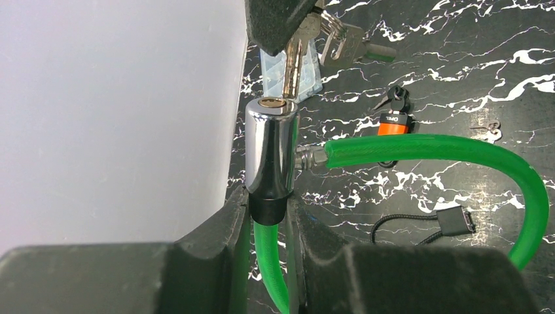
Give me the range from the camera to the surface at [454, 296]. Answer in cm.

3.0 cm.

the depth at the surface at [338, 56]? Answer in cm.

12.0 cm.

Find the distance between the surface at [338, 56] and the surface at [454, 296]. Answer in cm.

10.8 cm.

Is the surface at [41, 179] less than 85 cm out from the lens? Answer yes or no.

Yes.

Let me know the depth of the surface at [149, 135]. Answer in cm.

65.0 cm.

